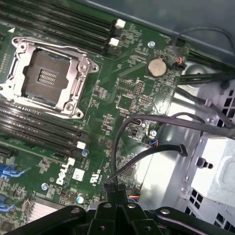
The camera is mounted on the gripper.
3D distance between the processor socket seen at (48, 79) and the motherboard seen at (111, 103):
77 millimeters.
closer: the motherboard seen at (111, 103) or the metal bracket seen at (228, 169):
The metal bracket.
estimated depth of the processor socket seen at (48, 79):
215 millimeters.
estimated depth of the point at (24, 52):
208 millimeters.
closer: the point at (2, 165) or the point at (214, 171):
The point at (214, 171).
